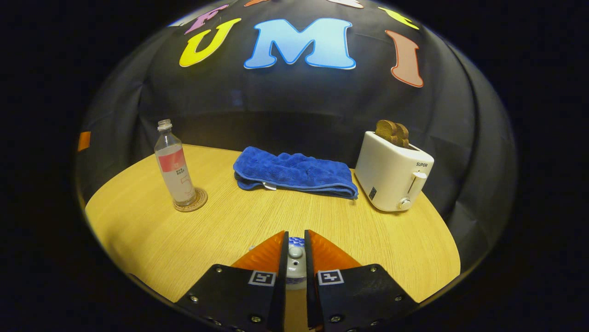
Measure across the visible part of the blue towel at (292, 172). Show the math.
True span ≈ 32.4 cm
Opposite edges: (233, 167), (351, 177)
Span in pixels = √((351 − 233)² + (177 − 167)²) = 118 px
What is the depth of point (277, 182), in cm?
35.2
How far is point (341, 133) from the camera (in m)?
0.449
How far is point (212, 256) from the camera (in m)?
0.163
